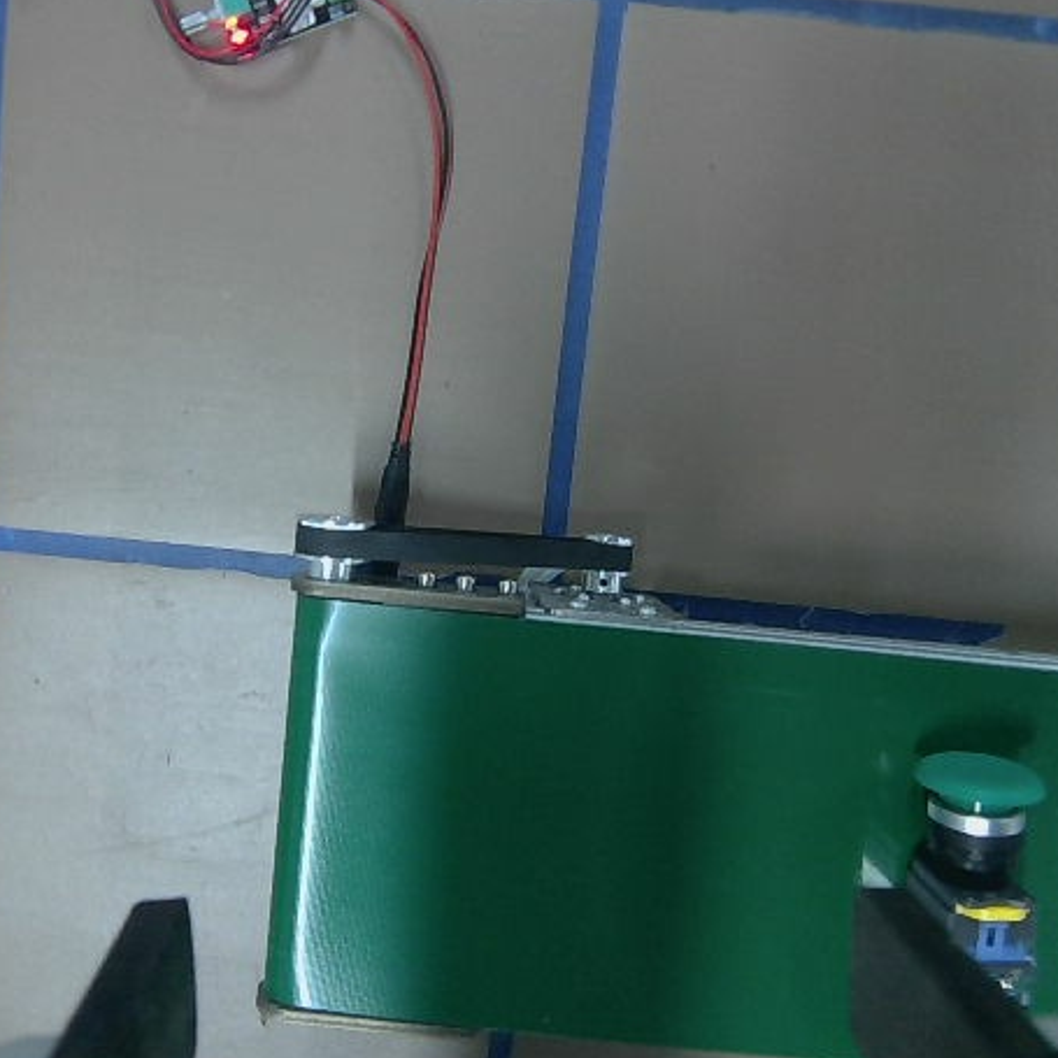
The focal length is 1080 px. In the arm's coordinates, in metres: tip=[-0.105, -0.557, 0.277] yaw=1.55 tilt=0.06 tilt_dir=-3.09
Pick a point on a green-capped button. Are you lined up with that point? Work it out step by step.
Green-capped button: pixel (973, 782)
Where the gripper would land: (473, 660)
Offset right in the image ≈ 0.165 m
Offset up in the image ≈ -0.043 m
Image right, in the arm's axes = (cos(yaw), sin(yaw)) = (cos(1.55), sin(1.55)) = (0.021, 1.000)
Image up, in the arm's axes = (-sin(yaw), cos(yaw)) = (-1.000, 0.021)
Move = offset right × image right + offset up × image up = 0.165 × (0.021, 1.000) + (-0.043) × (-1.000, 0.021) = (0.046, 0.164) m
Goal = tip + move = (-0.105, -0.557) + (0.046, 0.164) = (-0.059, -0.393) m
Distance to move = √(0.046² + 0.164²) = 0.170 m
Lined up (within 0.02 m)? 0.170 ≥ 0.02, so no
